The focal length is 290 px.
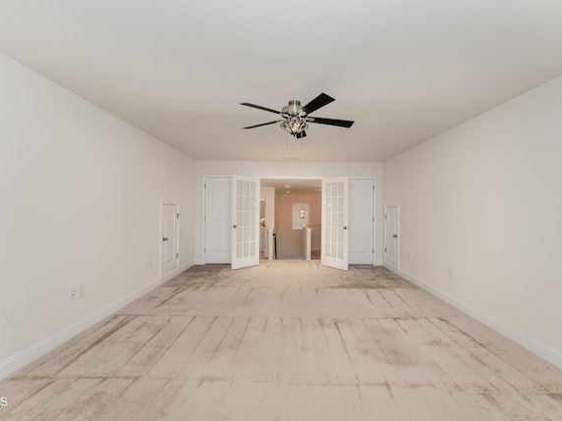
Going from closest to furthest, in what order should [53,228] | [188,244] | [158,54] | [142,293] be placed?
[158,54], [53,228], [142,293], [188,244]

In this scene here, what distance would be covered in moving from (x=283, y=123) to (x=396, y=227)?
4.03 metres

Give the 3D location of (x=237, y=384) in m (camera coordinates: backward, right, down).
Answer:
(-2.13, -0.31, 1.28)

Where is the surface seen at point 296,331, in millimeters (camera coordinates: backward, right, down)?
(-3045, 167, 1276)

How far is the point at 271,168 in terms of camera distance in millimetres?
6750

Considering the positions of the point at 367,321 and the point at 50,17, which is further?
the point at 367,321

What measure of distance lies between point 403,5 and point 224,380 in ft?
8.93

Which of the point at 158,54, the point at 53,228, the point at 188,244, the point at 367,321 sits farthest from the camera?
the point at 188,244

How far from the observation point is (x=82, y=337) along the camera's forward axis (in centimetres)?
294

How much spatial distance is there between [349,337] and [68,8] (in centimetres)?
332

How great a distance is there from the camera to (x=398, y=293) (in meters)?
4.45

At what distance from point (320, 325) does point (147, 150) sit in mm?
3546

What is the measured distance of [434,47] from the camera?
1.99 m

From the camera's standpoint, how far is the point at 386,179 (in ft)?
21.5

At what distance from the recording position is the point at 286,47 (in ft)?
6.70

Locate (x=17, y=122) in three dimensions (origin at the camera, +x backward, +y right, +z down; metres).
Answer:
(-2.37, -2.08, -0.70)

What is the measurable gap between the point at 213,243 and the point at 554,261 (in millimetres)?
5913

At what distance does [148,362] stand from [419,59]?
10.6ft

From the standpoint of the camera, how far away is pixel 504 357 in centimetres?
248

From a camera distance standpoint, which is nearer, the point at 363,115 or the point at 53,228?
the point at 53,228

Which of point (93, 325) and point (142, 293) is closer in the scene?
point (93, 325)

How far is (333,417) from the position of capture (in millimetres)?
1790

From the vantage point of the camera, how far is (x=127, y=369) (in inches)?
92.5
